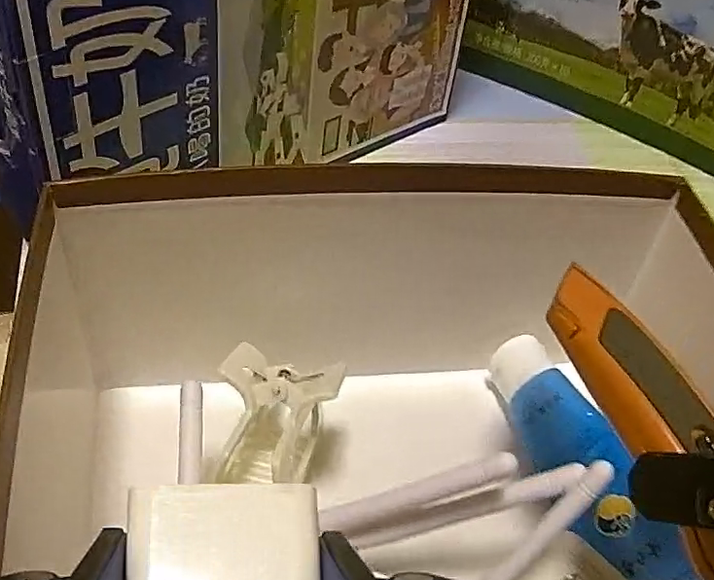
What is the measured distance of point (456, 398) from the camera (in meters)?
0.328

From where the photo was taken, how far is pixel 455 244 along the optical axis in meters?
0.277

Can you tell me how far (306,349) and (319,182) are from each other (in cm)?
8.7

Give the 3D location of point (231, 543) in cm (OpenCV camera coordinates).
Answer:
(-2.4, 5.0, 13.5)

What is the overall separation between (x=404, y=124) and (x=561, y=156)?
4.42 inches

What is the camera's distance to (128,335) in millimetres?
281

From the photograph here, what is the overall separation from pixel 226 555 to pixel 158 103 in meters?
0.228

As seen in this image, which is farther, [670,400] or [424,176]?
[424,176]

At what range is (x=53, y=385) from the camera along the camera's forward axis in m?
0.216

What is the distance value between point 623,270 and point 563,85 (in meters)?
0.250

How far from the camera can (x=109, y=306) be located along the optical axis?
266mm

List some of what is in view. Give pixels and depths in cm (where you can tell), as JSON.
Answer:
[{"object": "clip", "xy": [277, 424]}, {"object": "box", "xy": [340, 259], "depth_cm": 27.3}]

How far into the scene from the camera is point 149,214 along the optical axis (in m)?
0.240

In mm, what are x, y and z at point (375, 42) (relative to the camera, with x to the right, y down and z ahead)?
(14, -136, 384)

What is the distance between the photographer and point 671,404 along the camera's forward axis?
0.195m

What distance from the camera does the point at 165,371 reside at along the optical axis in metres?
0.302

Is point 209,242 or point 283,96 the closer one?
point 209,242

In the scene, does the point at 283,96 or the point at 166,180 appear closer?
the point at 166,180
